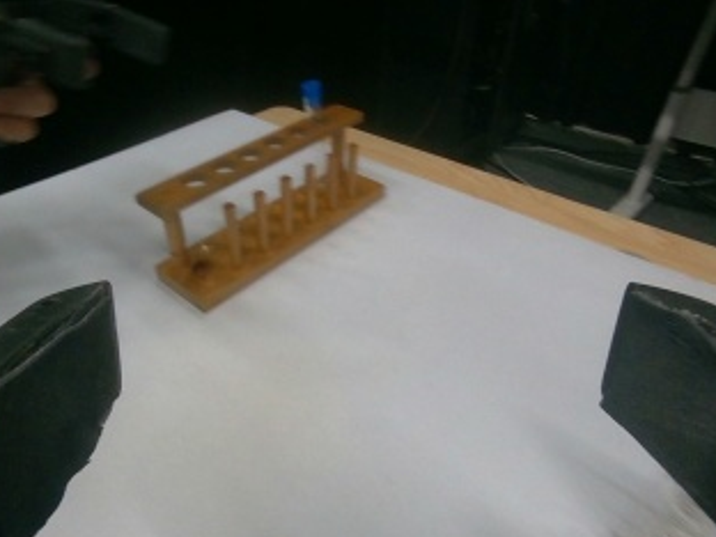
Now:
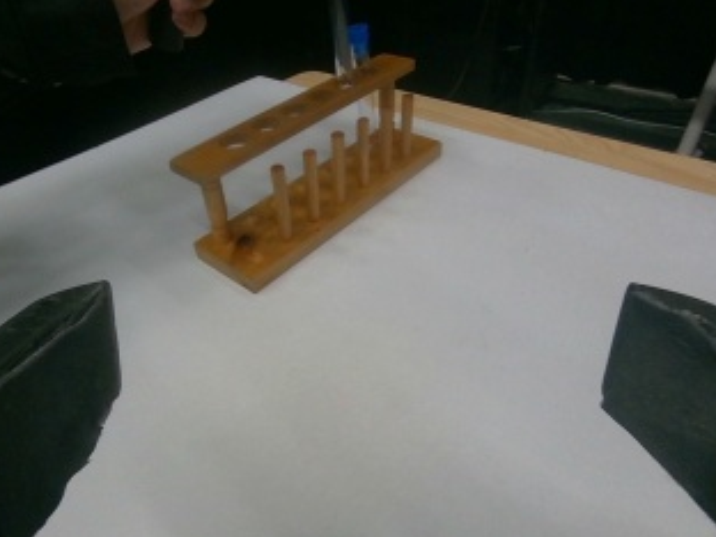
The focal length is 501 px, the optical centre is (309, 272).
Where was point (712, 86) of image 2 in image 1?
[659, 136]
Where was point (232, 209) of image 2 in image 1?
[190, 239]
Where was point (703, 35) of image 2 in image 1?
[657, 88]
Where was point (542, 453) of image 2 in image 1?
[427, 459]
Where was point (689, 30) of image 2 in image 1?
[645, 83]
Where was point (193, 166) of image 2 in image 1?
[156, 200]
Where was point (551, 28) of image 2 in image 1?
[519, 72]
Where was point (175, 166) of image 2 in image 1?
[140, 199]
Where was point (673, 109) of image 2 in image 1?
[630, 153]
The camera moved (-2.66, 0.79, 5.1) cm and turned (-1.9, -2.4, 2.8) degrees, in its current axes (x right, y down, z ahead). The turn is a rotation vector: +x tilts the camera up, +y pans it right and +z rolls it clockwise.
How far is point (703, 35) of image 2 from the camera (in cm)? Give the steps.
In image 1: (657, 88)
Lens distortion: small
With the camera's turn undone = (657, 88) rotated by (1.9, 2.4, -2.8) degrees = (684, 45)
Shift in x = 684 − 703 = -19 px
Pixels from centre = 684 − 309 = 375 px
Depth = (focal length × move right − pixels from centre × move ahead) / shift = (501 × (-2.66) − 375 × 5.1) / (-19) = (-1332.66 − 1912.5) / (-19) = -3245.16 / (-19) = 170.8 cm
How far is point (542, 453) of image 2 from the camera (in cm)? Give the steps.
In image 1: (427, 459)
Lens distortion: small
With the camera's turn undone = (427, 459) rotated by (1.9, 2.4, -2.8) degrees = (457, 436)
Shift in x = 457 − 542 = -85 px
Pixels from centre = 457 − 309 = 148 px
Depth = (focal length × move right − pixels from centre × move ahead) / shift = (501 × (-2.66) − 148 × 5.1) / (-85) = (-1332.66 − 754.8) / (-85) = -2087.46 / (-85) = 24.6 cm
